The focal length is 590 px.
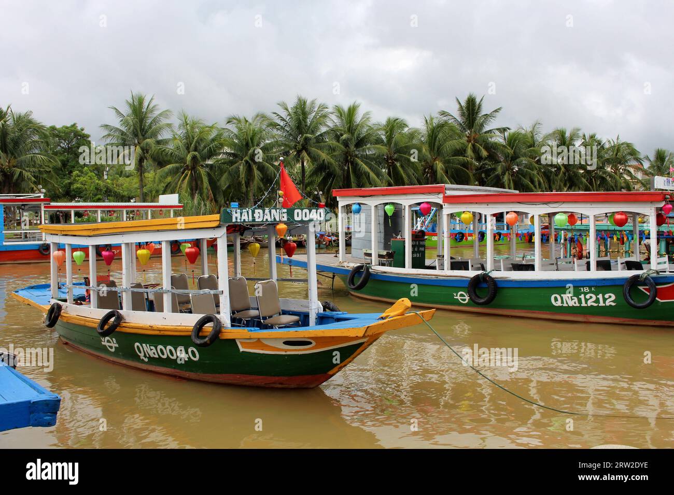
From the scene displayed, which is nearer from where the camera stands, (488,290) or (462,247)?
(488,290)

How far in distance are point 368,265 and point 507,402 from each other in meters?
7.64

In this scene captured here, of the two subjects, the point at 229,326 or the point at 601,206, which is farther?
the point at 601,206

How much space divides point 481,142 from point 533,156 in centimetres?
652

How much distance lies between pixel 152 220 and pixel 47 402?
4.08 meters

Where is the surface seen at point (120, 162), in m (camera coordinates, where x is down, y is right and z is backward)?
(-4.86, -12.35, -33.72)

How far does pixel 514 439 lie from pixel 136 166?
30626 millimetres

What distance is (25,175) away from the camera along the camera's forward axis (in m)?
32.7

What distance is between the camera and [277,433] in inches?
271

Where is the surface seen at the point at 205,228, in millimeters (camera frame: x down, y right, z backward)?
(-256, -1780, -8023)

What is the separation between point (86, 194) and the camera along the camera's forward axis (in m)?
39.3

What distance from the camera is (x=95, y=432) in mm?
7004

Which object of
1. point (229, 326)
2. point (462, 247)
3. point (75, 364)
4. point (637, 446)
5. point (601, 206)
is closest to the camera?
point (637, 446)

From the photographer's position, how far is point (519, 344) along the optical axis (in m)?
11.0

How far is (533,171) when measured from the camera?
3434 cm

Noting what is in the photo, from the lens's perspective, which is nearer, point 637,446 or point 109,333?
point 637,446

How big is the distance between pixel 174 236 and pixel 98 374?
9.19 ft

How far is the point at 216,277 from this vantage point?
10.3 m

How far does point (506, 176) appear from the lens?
1305 inches

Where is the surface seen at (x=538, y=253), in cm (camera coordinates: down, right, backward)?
(13, 443, -1301)

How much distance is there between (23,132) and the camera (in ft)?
109

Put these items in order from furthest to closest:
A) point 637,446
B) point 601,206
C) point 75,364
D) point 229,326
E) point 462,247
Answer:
point 462,247 → point 601,206 → point 75,364 → point 229,326 → point 637,446

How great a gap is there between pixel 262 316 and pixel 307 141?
22171 mm
